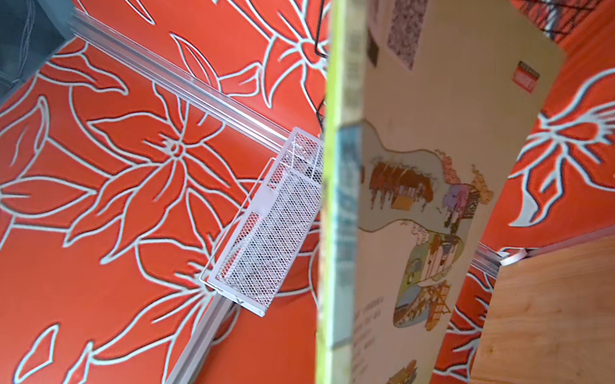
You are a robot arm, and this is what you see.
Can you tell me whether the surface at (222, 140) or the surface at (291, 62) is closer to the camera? The surface at (291, 62)
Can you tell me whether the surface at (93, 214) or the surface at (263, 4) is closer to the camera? The surface at (263, 4)
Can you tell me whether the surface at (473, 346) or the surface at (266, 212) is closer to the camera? The surface at (266, 212)
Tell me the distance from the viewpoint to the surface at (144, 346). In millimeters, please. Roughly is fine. About 533 mm
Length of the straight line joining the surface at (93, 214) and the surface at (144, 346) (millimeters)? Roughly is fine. About 233 mm
